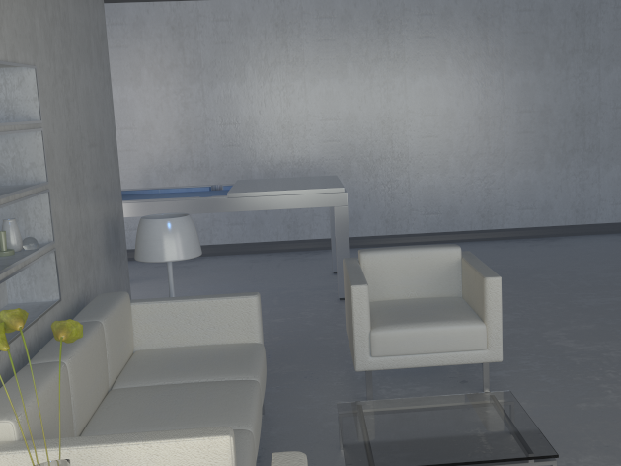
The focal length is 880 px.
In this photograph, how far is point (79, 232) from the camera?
4246mm

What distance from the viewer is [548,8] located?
342 inches

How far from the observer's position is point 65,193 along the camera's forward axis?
4.05 meters

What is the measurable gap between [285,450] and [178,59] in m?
5.69

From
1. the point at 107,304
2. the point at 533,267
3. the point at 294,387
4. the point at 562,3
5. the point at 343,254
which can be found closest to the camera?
the point at 107,304

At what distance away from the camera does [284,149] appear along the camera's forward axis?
348 inches

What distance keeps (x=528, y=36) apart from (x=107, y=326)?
20.9ft

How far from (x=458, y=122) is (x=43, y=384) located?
21.9ft

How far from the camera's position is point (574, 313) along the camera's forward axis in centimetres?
582

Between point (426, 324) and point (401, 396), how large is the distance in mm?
400

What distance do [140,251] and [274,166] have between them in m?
4.38

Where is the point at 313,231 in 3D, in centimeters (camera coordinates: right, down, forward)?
(3, -1, 896)

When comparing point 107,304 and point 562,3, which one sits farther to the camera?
point 562,3

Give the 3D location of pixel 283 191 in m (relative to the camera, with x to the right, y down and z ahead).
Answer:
(-0.19, -0.31, 6.51)

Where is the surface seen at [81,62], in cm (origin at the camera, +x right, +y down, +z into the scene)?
(-114, -85, 451)

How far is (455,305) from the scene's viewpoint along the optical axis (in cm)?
462

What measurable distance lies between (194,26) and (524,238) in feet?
12.9

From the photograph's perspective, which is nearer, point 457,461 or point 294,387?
point 457,461

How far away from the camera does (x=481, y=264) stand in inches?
182

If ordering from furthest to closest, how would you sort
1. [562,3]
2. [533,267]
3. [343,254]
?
[562,3] > [533,267] > [343,254]

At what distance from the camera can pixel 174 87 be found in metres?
8.74

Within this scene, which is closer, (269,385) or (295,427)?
(295,427)

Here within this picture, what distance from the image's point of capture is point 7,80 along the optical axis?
371 centimetres
